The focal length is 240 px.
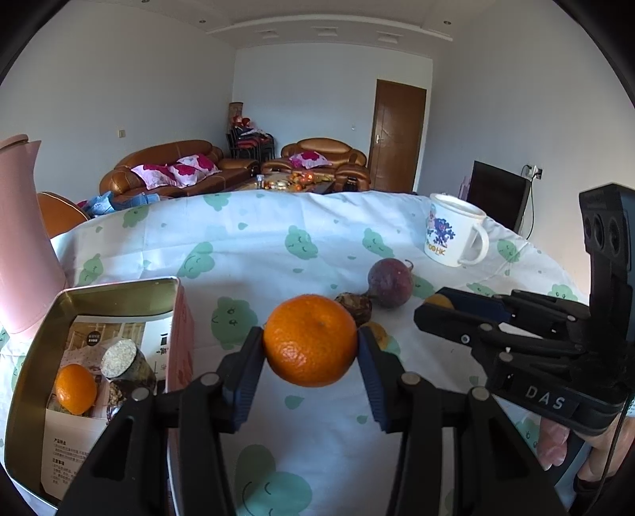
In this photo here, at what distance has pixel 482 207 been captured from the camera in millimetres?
1441

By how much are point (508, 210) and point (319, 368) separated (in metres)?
1.67

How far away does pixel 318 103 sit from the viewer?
3422 millimetres

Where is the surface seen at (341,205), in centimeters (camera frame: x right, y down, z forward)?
(5.1, -10.8, 38.6)

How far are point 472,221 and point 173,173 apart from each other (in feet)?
8.58

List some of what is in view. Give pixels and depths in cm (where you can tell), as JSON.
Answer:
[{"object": "dark wrinkled fruit", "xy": [354, 308]}, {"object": "white mug", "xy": [453, 234], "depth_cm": 31.2}, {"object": "purple passion fruit", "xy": [390, 283], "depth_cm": 22.6}, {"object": "open tin box", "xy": [119, 288], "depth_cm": 17.3}, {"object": "orange tangerine", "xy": [310, 339], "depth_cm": 10.0}, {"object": "table", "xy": [278, 246], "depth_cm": 33.8}]

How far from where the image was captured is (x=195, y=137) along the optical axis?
295.5cm

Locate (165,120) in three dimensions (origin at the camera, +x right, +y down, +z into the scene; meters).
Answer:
(-1.890, -1.968, 2.292)

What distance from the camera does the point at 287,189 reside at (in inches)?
71.11

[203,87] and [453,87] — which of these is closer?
[453,87]

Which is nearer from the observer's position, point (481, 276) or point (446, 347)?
point (446, 347)

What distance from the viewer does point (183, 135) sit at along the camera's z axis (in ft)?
8.93

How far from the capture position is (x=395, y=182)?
12.923 ft

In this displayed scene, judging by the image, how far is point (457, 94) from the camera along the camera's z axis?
212.9cm

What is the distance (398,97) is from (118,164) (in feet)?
13.81

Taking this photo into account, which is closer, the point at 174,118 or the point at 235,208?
the point at 235,208

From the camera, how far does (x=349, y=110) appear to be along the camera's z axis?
134.72 inches

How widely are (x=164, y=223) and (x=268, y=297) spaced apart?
198 mm
